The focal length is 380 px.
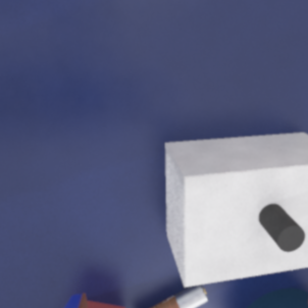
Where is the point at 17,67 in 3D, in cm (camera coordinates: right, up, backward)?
(-9.2, 5.9, -26.7)

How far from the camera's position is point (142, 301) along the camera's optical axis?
35.1 cm

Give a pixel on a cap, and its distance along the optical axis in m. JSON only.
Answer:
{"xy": [282, 228], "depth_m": 0.229}

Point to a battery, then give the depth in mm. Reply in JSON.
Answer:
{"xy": [173, 307], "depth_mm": 339}

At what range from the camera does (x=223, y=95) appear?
0.295m

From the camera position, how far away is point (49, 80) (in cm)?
27.3

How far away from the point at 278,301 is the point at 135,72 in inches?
9.95

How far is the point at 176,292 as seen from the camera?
0.353 meters

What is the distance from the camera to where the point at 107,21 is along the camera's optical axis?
0.868 ft

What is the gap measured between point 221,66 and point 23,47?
140 mm

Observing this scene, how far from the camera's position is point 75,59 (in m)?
0.270

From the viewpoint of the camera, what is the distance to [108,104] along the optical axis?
28.5cm

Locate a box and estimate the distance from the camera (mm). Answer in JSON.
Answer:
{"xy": [236, 195], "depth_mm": 248}

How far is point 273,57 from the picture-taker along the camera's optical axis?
290 millimetres

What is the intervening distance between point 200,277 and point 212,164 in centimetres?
7.9

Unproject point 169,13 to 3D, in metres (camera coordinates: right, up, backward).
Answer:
(0.011, 0.100, -0.268)
